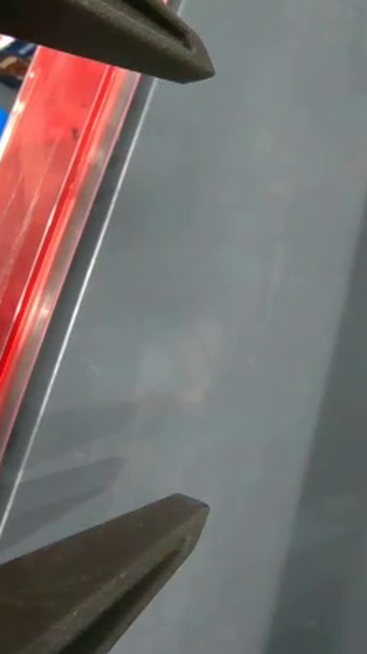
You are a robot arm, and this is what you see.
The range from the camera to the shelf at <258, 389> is 0.21m.
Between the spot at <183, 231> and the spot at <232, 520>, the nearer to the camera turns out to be the spot at <183, 231>.
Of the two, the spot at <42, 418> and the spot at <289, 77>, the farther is the spot at <289, 77>.
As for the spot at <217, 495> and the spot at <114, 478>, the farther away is the spot at <217, 495>.
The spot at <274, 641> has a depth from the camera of 0.23m.
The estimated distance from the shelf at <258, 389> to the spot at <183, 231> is 0.07m.
